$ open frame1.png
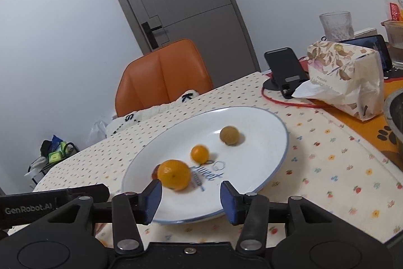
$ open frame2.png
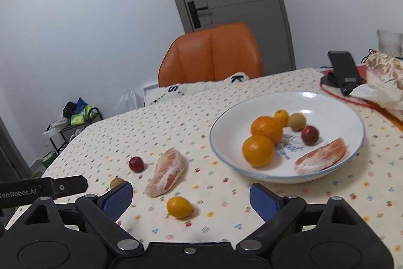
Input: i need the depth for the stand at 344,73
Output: 33.8 cm
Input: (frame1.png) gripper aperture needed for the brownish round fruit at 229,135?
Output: 2.9 cm
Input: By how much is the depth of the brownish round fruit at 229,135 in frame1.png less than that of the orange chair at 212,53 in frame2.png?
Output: 57.2 cm
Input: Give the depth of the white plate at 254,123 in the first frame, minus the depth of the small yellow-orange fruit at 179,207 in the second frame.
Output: 6.0 cm
